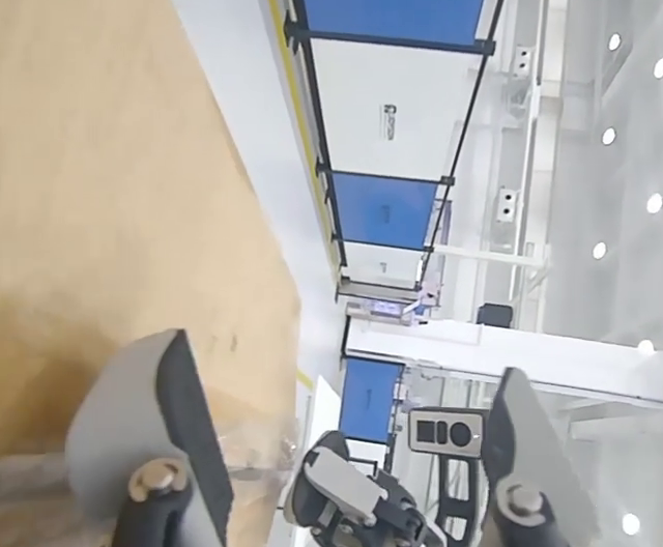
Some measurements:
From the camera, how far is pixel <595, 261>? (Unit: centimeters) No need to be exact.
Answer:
About 610 centimeters
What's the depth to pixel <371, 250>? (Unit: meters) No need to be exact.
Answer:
About 5.04 meters
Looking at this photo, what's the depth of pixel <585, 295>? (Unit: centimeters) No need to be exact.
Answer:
About 602 centimeters
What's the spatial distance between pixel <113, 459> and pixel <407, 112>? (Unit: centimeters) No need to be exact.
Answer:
About 344 centimeters
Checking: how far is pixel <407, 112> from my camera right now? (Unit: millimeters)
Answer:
About 3327 millimeters
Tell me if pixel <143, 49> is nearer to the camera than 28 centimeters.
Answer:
Yes
